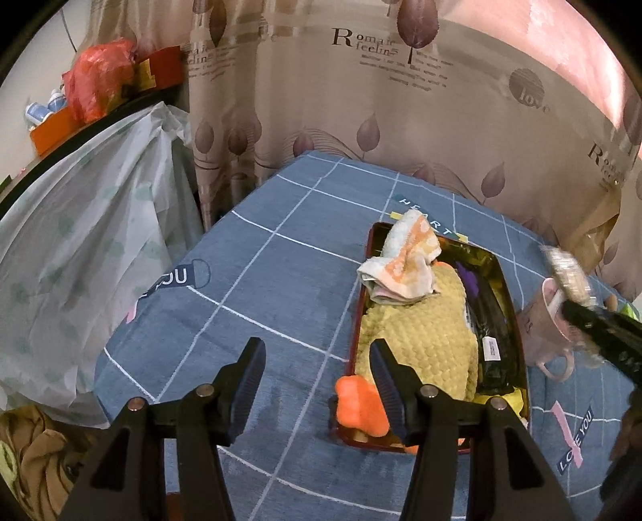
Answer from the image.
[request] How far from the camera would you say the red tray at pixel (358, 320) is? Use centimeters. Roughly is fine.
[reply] 19 cm
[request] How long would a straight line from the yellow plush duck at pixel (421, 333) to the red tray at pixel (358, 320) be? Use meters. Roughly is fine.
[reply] 0.05 m
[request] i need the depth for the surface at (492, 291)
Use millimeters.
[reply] 233 mm
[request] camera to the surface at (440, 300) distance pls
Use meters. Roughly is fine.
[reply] 0.19 m
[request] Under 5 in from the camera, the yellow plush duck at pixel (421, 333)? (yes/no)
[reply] no
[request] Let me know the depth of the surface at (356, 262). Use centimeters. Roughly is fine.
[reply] 30 cm
